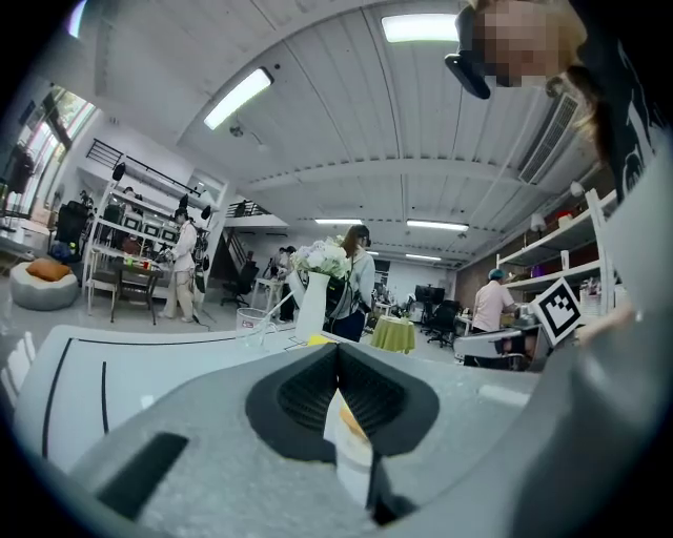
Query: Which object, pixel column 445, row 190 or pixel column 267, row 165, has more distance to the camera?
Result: Pixel column 267, row 165 is further.
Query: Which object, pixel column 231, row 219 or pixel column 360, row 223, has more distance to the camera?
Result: Pixel column 231, row 219 is further.
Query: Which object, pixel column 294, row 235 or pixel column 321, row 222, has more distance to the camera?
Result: Pixel column 294, row 235 is further.
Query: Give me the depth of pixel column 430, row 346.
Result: 3.27 m, roughly.
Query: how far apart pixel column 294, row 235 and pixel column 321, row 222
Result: It comes to 1.45 m.
